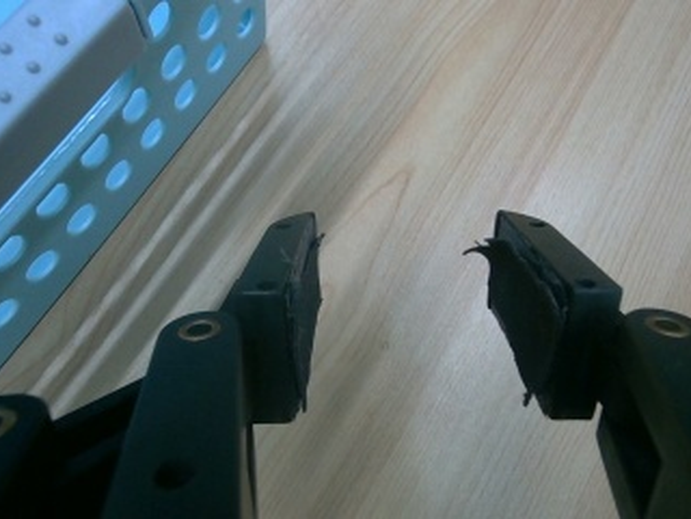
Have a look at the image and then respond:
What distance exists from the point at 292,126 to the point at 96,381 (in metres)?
0.100

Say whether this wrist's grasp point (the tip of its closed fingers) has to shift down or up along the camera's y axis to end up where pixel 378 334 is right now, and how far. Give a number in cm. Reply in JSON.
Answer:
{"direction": "down", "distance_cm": 2.8}

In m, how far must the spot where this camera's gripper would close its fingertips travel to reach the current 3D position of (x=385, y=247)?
0.049

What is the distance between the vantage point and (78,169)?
11.3 cm

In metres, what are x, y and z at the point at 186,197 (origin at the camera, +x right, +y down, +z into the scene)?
(-0.051, -0.020, 0.155)

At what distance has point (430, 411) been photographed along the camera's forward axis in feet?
0.480

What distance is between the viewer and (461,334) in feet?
0.499

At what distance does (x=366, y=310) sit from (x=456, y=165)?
0.061 m

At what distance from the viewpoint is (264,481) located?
0.454 ft

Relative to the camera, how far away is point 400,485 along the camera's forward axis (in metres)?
0.141

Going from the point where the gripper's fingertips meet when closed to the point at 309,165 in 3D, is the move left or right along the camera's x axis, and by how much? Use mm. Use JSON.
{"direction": "left", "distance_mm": 24}

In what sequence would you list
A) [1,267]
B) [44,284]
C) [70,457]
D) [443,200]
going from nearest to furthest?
[70,457], [1,267], [44,284], [443,200]

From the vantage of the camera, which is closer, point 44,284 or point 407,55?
point 44,284

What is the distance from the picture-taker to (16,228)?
0.350 ft

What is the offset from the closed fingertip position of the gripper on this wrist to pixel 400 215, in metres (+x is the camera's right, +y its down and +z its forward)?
(0.007, -0.011, 0.052)

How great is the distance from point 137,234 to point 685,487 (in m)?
0.148

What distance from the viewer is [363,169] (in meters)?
0.161

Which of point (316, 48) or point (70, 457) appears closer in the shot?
point (70, 457)

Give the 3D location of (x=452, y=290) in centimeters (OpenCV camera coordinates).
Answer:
(3.6, 1.0, 15.5)

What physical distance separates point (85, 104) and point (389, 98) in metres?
0.110

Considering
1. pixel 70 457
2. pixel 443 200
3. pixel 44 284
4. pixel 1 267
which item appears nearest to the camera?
pixel 70 457

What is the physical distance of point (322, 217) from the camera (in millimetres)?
156

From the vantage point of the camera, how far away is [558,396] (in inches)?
3.17

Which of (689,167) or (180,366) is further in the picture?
(689,167)

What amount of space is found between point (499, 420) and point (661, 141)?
126mm

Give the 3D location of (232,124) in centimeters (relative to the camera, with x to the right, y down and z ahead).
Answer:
(-3.8, -4.6, 16.1)

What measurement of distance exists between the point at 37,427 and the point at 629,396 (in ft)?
0.265
